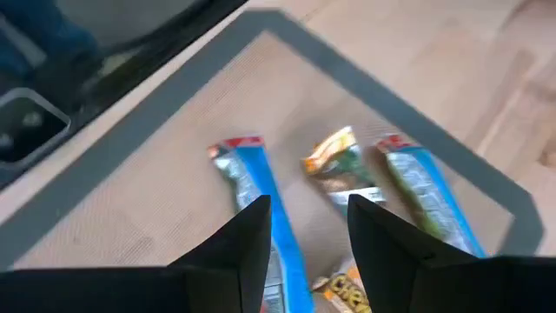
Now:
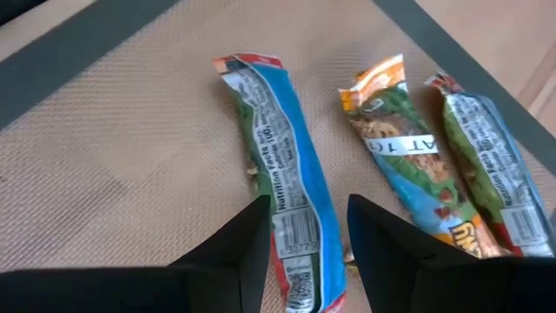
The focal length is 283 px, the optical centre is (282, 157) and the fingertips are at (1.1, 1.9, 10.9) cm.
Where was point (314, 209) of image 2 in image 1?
[279, 252]
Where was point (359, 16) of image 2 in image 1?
[322, 93]
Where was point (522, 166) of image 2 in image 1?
[452, 206]
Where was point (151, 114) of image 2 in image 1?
[166, 191]
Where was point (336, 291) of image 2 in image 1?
[301, 312]
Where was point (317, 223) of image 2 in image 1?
[282, 262]
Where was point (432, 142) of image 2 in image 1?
[377, 192]
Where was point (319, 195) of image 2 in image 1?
[283, 242]
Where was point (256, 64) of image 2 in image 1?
[239, 147]
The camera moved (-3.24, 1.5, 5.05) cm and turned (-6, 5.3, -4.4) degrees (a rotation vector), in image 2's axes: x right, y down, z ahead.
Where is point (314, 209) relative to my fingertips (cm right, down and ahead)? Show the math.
Same point in image 1: (279, 252)
Lens distortion: small
Without the rotation = (279, 252) rotated by (6, -5.3, 4.4) degrees = (247, 219)
Disparity in x = 247 - 314 = -67 px
Pixels from centre = 247 - 282 = -35 px
Depth = (focal length · move right - pixels from centre · move ahead) / disparity = (283 · (-3.24) - (-35) · 5.05) / (-67) = (-916.92 - (-176.75)) / (-67) = -740.17 / (-67) = 11.0 cm
Right of the camera = (x - centre x) · depth / focal length = (314 - 282) · 11.0 / 283 = 1.2 cm
Down from the camera = (y - centre y) · depth / focal length = (209 - 157) · 11.0 / 283 = 2.0 cm
Offset = (right, down, depth) - fingertips = (1.2, 2.0, 11.0) - (1.1, 1.9, 10.9) = (0.1, 0.1, 0.1) cm
Between the fingers? yes
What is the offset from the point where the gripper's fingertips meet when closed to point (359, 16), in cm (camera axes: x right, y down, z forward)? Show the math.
Same point in image 1: (322, 93)
Lens distortion: small
Without the rotation = (322, 93) rotated by (6, -5.3, 4.4) degrees = (302, 64)
Disparity in x = 302 - 359 = -57 px
Pixels from centre = 302 - 282 = 20 px
Depth = (focal length · move right - pixels from centre · move ahead) / disparity = (283 · (-3.24) - 20 · 5.05) / (-57) = (-916.92 - 101) / (-57) = -1017.92 / (-57) = 17.9 cm
Right of the camera = (x - centre x) · depth / focal length = (359 - 282) · 17.9 / 283 = 4.9 cm
Down from the camera = (y - centre y) · depth / focal length = (16 - 157) · 17.9 / 283 = -8.9 cm
Offset = (right, down, depth) - fingertips = (4.9, -8.9, 17.9) - (1.1, 1.9, 10.9) = (3.8, -10.8, 7.0) cm
Between the fingers? no
